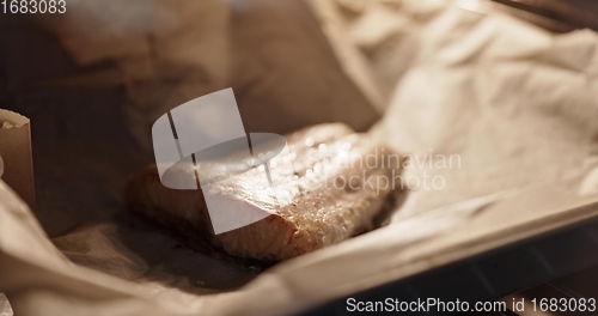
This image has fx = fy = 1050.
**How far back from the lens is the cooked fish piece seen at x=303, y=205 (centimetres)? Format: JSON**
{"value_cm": 47.3}

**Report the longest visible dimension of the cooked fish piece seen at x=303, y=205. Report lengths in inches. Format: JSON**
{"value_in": 4.9}

